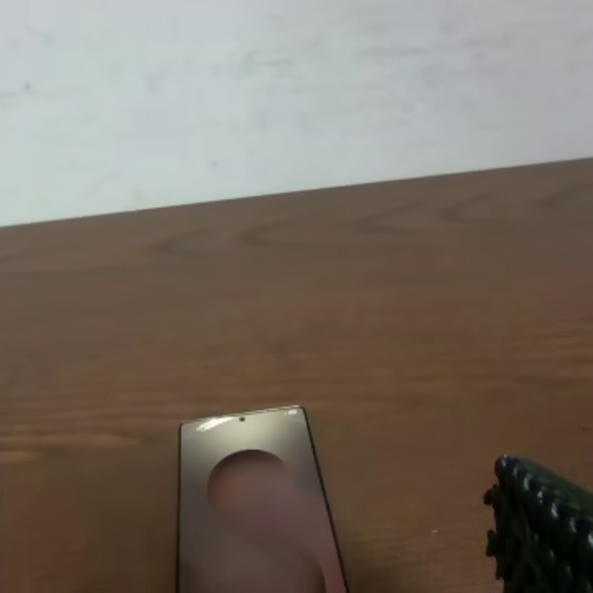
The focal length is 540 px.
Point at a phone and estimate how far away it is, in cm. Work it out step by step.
Position in the image: (257, 532)
Endpoints: (178, 499), (326, 499)
Apparent size = 326 - 178 = 148 px
Actual size ≈ 7.8 cm
Depth = focal length * actual size / apparent size = 540 * 7.8 / 148 = 28.5 cm
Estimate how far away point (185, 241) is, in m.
0.536
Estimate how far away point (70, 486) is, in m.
0.298
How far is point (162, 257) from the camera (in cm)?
51.0
